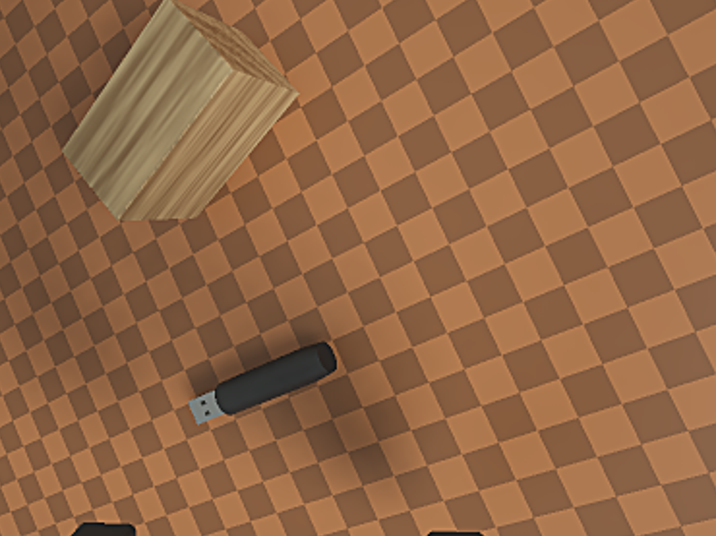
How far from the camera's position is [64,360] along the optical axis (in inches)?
9.04

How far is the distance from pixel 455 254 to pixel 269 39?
0.274 ft

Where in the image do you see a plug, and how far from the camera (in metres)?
[266,382], 0.186 metres

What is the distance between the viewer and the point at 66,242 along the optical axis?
0.734 ft

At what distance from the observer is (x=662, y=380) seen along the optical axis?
0.16 meters

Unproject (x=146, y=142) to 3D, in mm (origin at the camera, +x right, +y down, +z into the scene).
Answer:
(-55, -33, 163)

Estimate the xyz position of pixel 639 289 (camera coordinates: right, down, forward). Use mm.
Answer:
(68, 5, 162)

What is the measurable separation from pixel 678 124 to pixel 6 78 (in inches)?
8.56

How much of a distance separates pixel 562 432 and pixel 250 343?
0.311 feet

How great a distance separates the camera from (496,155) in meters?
0.17

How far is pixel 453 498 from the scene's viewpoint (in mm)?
183

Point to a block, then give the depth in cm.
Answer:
(177, 117), 15.9 cm

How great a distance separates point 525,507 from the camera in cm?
17.6

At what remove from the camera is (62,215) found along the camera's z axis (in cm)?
22.3

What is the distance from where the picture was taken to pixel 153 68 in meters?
0.16
